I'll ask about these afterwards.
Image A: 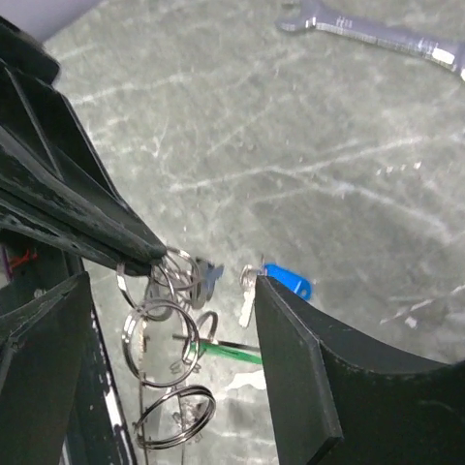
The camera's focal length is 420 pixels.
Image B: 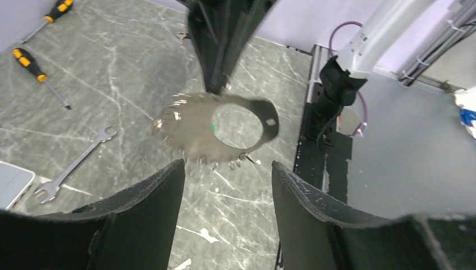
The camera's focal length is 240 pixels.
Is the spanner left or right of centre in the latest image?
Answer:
left
